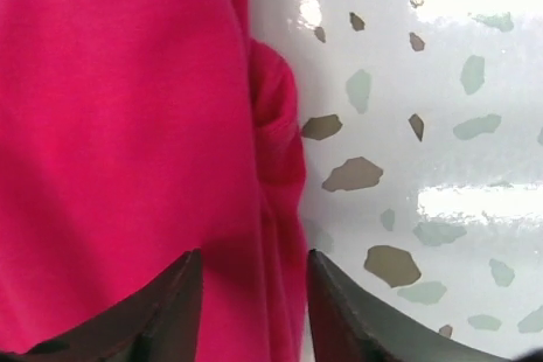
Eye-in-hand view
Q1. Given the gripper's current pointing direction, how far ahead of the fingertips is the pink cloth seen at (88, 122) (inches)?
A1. 1.3 in

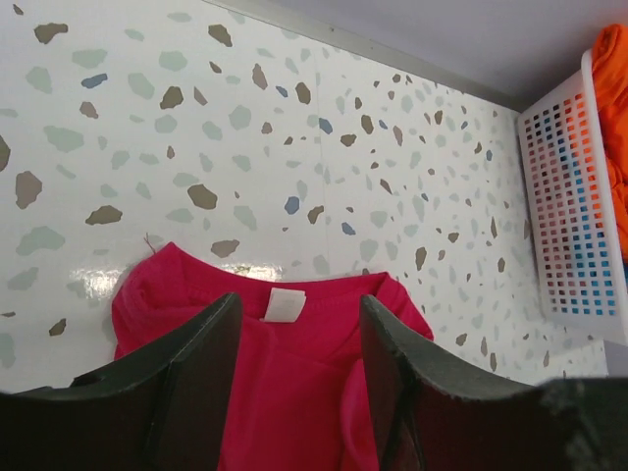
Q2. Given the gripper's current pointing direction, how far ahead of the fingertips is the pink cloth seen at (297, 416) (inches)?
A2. 0.3 in

